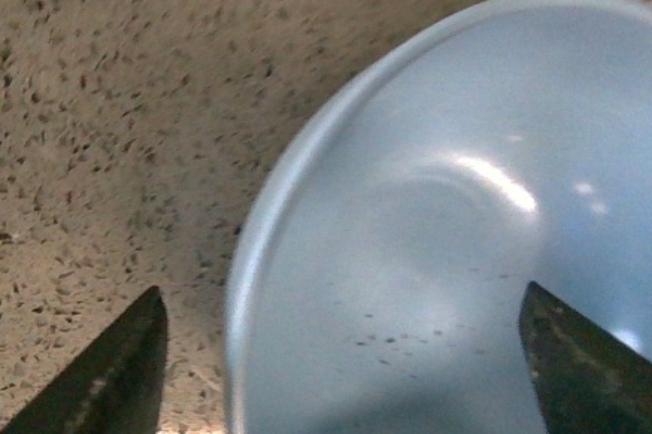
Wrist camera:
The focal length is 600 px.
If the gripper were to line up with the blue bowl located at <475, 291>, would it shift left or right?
From what I can see, right.
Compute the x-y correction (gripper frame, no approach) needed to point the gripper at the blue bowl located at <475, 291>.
Move 45 millimeters right and 40 millimeters down.
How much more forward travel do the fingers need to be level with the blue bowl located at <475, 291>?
Roughly 50 millimeters ahead of the tips.
